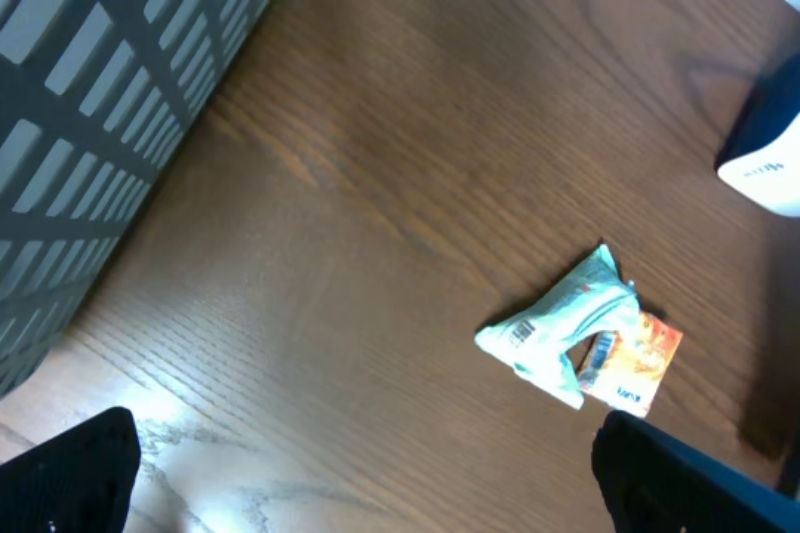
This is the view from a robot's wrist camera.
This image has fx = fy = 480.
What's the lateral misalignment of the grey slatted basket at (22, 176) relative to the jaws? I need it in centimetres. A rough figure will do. 10 cm to the left
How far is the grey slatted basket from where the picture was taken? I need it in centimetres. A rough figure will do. 14 cm
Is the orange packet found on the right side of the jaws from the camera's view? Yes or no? Yes
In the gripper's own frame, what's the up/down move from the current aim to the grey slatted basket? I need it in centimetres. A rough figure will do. 3 cm up
